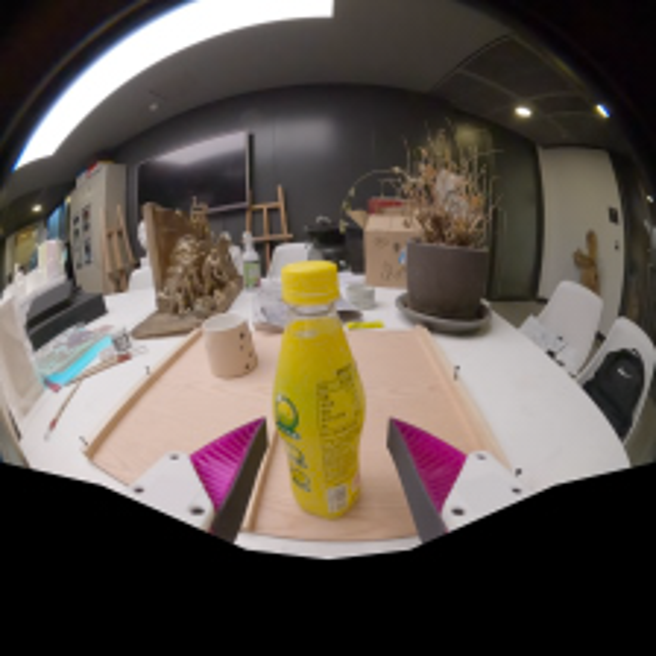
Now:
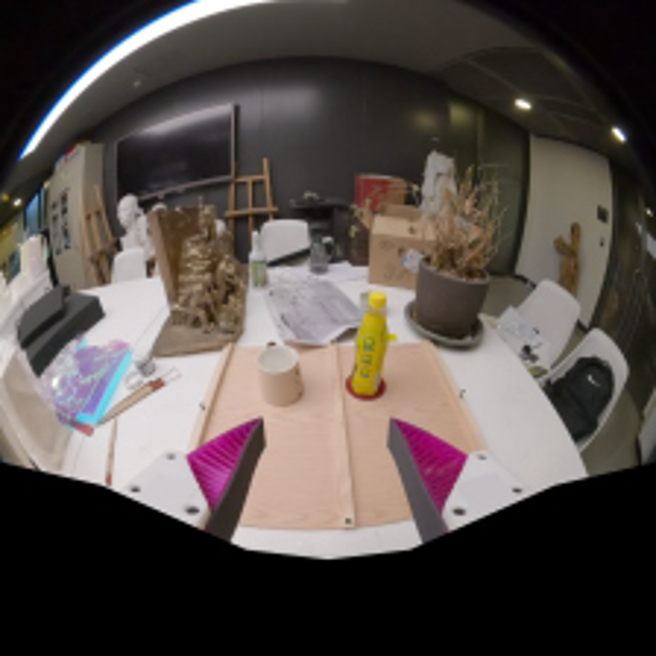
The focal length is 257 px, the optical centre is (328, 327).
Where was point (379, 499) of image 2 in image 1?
hidden
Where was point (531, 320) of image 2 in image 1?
[553, 328]
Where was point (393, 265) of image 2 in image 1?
[390, 263]
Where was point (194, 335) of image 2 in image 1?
[171, 319]
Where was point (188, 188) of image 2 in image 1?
[207, 215]
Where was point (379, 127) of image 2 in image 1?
[388, 151]
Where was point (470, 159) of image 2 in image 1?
[482, 179]
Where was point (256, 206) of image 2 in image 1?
[272, 233]
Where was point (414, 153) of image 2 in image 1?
hidden
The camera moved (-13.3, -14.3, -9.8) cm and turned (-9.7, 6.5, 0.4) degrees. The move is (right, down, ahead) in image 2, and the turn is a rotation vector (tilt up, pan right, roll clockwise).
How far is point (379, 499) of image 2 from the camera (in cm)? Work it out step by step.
Match in image 1: hidden, so can't triangulate
Depth by eye ≈ 34.1 cm
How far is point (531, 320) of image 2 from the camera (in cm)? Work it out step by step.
Match in image 1: (553, 328)
Lens distortion: too large to triangulate
Depth by eye ≈ 122.2 cm
